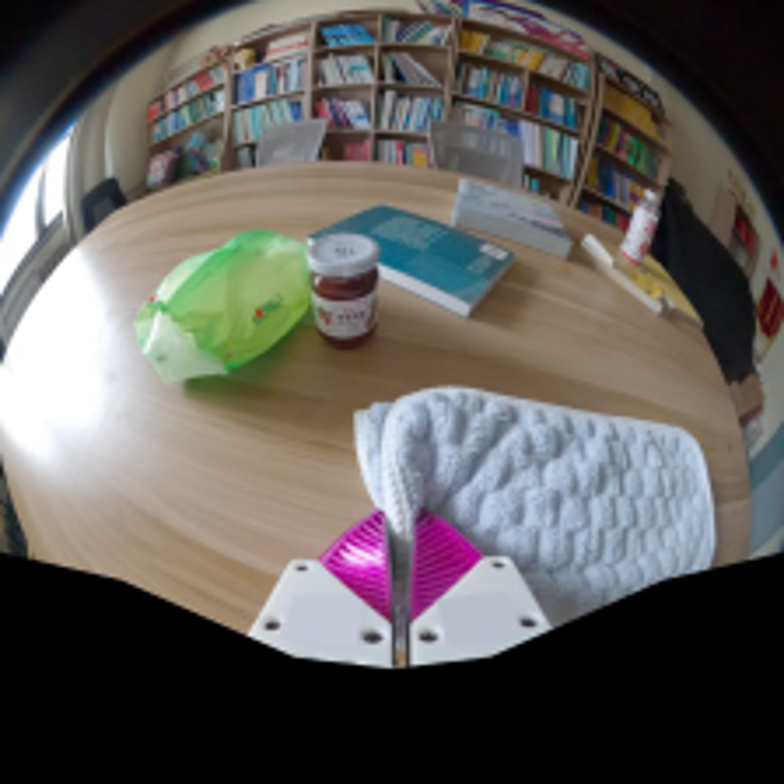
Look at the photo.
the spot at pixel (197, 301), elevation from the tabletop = 6.7 centimetres.
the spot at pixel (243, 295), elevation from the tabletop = 5.0 centimetres.
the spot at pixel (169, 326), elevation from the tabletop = 6.9 centimetres.
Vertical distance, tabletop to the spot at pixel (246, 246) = 8.2 centimetres.
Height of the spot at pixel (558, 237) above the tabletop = 3.8 centimetres.
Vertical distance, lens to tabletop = 20.7 centimetres.
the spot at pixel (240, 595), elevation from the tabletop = 0.0 centimetres.
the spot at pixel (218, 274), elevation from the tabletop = 7.4 centimetres.
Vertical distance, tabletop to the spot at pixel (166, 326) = 6.9 centimetres.
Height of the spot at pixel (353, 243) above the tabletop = 9.1 centimetres.
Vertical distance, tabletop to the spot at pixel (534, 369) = 0.0 centimetres.
